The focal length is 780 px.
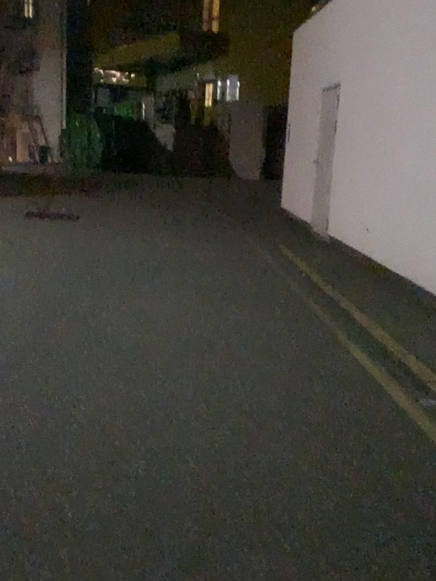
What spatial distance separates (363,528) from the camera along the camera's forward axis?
2.99 m

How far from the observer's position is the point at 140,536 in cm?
277

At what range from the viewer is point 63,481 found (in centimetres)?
315

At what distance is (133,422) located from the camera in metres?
3.88

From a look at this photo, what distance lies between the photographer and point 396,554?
2821 millimetres

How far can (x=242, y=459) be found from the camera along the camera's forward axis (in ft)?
11.6

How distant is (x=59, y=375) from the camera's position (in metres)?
4.53

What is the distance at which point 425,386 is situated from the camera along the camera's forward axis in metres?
4.76

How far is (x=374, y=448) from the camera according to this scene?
3.82m
